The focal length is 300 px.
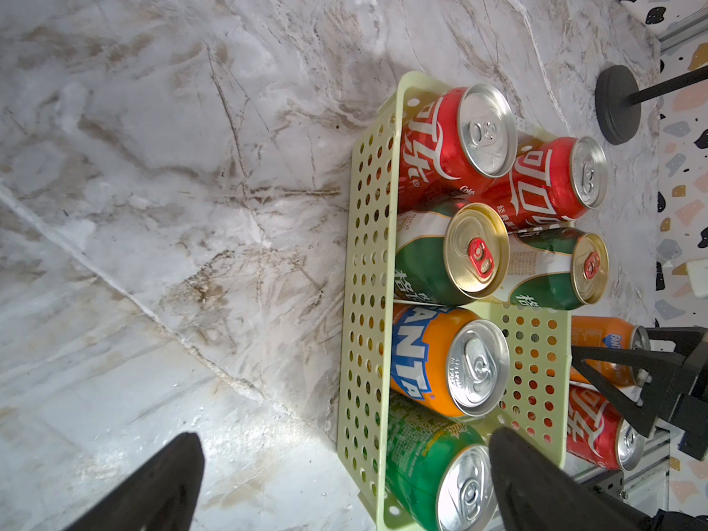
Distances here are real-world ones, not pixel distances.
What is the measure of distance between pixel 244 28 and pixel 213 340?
0.221m

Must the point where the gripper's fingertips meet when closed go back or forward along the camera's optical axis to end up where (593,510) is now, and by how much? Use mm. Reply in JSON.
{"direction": "back", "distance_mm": 33}

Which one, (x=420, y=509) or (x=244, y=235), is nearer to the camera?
(x=420, y=509)

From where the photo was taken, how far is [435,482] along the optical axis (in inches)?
6.56

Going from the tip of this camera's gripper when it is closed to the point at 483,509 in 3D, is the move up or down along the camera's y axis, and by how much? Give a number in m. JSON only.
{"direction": "down", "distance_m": 0.083}

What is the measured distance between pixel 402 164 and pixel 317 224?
0.086 meters

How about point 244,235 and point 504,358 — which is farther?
point 244,235

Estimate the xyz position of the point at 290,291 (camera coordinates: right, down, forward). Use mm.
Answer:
(-53, 21, 242)

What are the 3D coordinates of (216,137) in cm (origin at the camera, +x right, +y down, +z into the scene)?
(-10.1, -8.7, 21.9)

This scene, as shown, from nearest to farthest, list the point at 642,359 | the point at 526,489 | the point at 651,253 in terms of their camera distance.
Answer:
1. the point at 526,489
2. the point at 642,359
3. the point at 651,253

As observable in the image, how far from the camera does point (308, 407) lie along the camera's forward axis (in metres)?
0.246

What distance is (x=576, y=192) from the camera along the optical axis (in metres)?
0.231

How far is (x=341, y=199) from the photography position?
0.266 metres

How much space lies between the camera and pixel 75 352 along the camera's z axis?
177mm

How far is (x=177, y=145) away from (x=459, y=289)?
207 mm

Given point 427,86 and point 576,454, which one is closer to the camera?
point 427,86

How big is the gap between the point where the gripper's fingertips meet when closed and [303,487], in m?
0.196

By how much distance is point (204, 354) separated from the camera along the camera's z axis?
0.691 ft

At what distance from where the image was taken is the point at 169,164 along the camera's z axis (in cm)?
20.4

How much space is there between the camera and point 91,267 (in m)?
0.182

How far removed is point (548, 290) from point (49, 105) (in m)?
0.359

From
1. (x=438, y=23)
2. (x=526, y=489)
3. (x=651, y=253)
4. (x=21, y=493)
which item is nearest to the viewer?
(x=526, y=489)

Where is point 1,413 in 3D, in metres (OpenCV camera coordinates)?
(-0.201, 0.078, 0.160)

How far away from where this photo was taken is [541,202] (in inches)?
9.64

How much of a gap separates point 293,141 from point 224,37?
3.19 inches

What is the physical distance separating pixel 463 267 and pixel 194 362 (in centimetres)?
19.1

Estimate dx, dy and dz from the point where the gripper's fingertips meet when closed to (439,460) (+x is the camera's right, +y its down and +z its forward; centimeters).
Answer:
(5.2, 5.2, 7.8)
